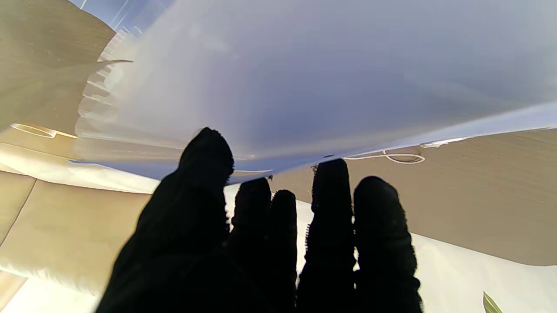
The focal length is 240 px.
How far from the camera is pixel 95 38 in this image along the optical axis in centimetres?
26.0

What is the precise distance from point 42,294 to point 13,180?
0.34 m

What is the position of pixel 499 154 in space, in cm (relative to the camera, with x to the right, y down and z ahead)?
(24.0, -0.7, 24.5)

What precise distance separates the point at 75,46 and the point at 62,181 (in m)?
0.47

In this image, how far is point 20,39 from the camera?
303 millimetres

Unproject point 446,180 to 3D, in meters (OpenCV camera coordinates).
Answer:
(0.228, 0.025, 0.304)

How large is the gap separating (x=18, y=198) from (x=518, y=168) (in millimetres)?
939

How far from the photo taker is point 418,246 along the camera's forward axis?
46.9cm

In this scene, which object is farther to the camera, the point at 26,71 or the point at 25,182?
the point at 25,182

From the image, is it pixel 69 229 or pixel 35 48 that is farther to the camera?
pixel 69 229

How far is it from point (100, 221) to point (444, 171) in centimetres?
63.5

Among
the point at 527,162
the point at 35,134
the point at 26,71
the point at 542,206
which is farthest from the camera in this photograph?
the point at 35,134

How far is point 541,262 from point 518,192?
0.28 meters

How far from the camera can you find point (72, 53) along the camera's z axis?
295 mm

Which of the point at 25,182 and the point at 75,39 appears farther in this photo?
the point at 25,182

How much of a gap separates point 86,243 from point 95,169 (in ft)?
0.64

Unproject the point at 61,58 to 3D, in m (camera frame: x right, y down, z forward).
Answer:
(-0.277, -0.137, 0.311)

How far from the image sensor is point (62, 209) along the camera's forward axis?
21.39 inches

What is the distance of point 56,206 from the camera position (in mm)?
550

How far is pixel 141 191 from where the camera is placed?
1.815ft

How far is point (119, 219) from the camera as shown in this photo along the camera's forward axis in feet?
1.69

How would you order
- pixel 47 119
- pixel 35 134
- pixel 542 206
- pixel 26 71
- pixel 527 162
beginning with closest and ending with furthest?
pixel 527 162 → pixel 542 206 → pixel 26 71 → pixel 47 119 → pixel 35 134

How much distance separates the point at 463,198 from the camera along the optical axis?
32.5 centimetres
